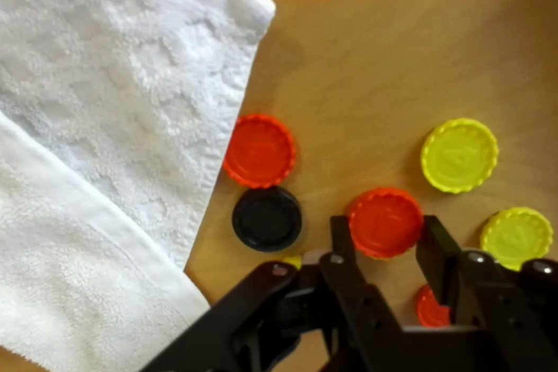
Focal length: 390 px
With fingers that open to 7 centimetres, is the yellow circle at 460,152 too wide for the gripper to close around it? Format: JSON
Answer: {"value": false}
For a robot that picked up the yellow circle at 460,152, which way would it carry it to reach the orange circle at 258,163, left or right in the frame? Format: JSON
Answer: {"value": "left"}
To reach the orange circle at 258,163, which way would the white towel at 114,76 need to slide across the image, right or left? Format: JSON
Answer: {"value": "right"}
